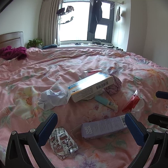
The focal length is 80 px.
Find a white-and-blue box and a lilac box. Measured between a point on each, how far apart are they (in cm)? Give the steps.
White-and-blue box: pixel (88, 86), depth: about 19.8 cm
Lilac box: pixel (103, 127), depth: about 16.6 cm
Offset in the image plane: about 10.0 cm
Depth offset = 19.8 - 16.6 = 3.2 cm
Total distance = sqrt(offset in the image plane^2 + depth offset^2) = sqrt(10.0^2 + 3.2^2) = 10.5 cm
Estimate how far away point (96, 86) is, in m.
0.206
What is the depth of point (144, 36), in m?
1.177
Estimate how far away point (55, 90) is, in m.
0.249
